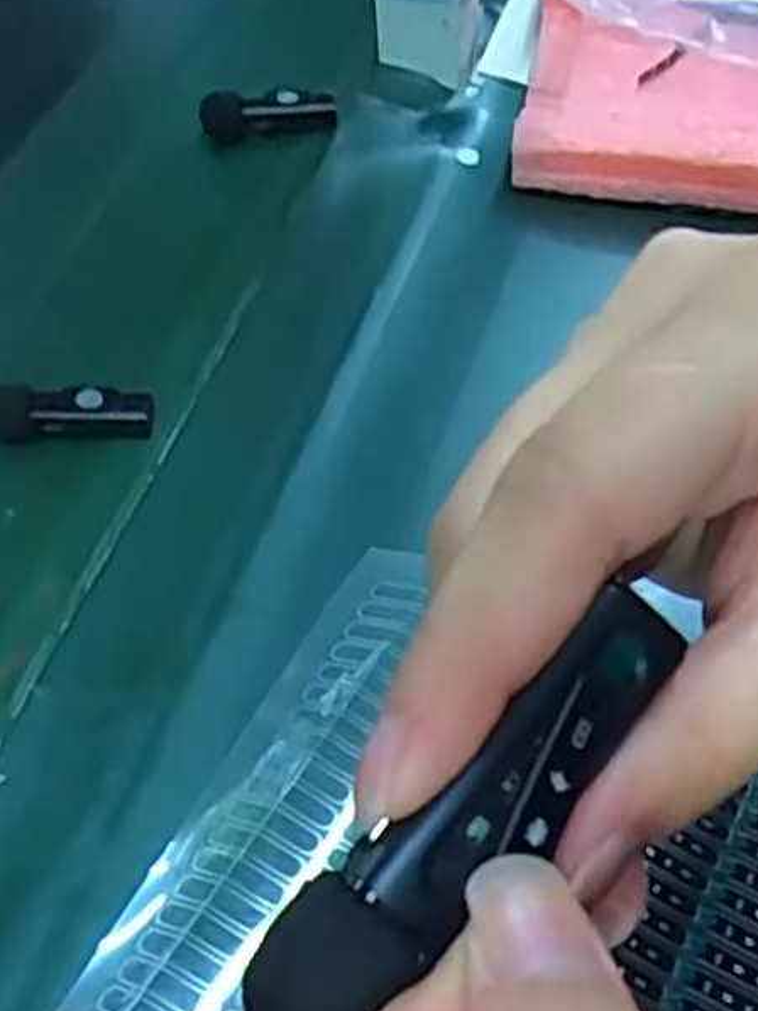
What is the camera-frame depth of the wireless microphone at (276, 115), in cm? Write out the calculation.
Edges: (198, 120), (338, 118)
Actual span parallel to the image plane: about 6.7 cm
Span in the image = sqrt((338 - 198)^2 + (120 - 118)^2) = 140 px
Focal length: about 1080 px
Distance = focal length * actual span / span in the image = 1080 * 6.7 / 140 = 51.7 cm
